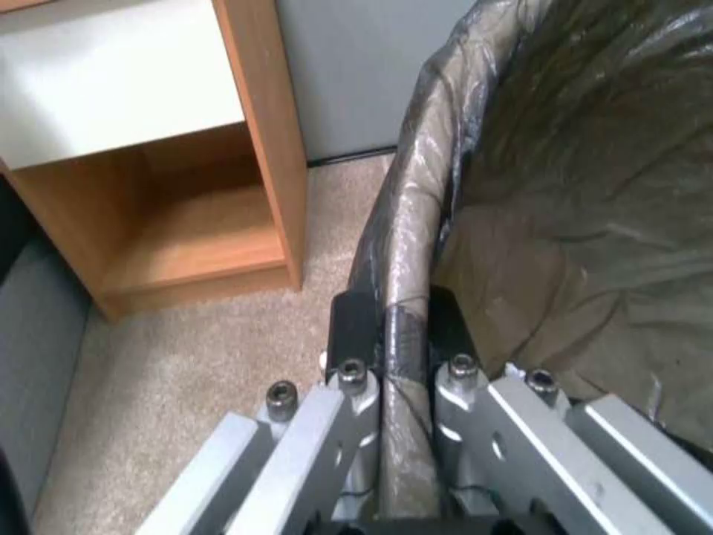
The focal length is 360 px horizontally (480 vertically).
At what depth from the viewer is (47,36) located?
0.435 m

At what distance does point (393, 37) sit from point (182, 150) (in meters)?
0.551

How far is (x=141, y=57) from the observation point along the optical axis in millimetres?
455

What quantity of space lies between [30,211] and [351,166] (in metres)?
0.656

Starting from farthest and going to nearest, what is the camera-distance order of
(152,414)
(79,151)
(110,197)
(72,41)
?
(110,197) > (152,414) > (79,151) > (72,41)

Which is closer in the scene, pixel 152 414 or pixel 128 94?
pixel 128 94

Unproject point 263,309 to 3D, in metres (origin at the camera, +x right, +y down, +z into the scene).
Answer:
(-0.181, 0.058, 0.726)

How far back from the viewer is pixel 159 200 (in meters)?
0.858

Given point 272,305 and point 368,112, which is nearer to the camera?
point 272,305

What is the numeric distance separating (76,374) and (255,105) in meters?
0.540

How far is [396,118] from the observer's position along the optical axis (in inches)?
34.97

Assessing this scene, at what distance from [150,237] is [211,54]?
0.439m

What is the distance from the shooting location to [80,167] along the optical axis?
0.698 meters

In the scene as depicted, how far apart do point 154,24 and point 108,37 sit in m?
0.055

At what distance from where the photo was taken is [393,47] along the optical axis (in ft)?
2.594

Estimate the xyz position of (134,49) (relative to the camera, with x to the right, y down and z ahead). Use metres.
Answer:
(-0.274, -0.208, 0.450)

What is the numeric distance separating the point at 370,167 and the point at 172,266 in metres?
0.491

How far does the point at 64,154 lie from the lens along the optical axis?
20.71 inches

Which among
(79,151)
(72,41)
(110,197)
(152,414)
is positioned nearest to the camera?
(72,41)

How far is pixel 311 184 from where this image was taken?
3.042 feet

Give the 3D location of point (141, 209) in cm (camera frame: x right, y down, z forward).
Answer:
(-49.9, -10.7, 84.8)

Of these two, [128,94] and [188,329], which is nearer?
[128,94]

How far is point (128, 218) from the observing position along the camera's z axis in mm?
821
